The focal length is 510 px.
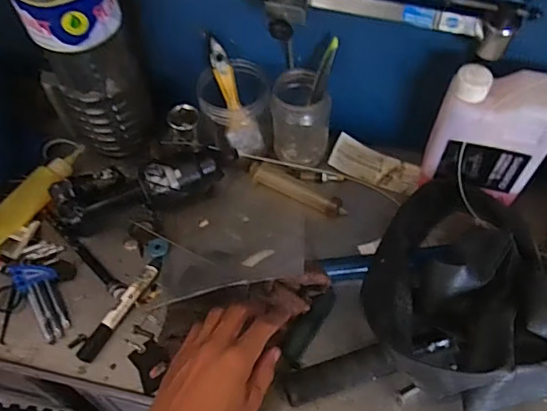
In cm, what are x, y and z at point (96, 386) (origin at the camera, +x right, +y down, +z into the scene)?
(-19.2, 19.7, 54.5)

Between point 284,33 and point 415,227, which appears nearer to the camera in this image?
point 284,33

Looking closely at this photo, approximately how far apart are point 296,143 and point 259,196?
0.086 meters

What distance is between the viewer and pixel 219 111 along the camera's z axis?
2.204 feet

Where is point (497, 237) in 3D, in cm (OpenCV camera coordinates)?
(23.3, 3.3, 52.4)

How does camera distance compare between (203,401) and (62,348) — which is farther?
(62,348)

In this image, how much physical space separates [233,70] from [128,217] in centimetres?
22.9

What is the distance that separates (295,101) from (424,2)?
19.5 centimetres

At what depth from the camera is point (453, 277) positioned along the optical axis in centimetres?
49.3

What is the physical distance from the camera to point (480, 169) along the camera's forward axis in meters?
0.616

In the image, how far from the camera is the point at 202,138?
68.4 cm

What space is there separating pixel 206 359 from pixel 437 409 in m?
0.267

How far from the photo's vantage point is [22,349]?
1.840 feet

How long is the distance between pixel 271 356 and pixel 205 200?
0.275m

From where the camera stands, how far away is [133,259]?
0.631 meters

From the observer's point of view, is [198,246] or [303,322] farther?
[198,246]

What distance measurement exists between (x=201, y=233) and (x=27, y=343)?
233mm

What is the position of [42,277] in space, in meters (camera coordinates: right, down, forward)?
(-0.266, 0.084, 0.593)

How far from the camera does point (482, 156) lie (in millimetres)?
602

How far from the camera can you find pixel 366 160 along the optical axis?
0.712 m

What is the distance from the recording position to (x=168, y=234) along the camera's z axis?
646mm

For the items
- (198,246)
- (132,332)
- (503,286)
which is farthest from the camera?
(198,246)

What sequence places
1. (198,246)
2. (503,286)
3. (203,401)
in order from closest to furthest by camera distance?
(203,401) → (503,286) → (198,246)
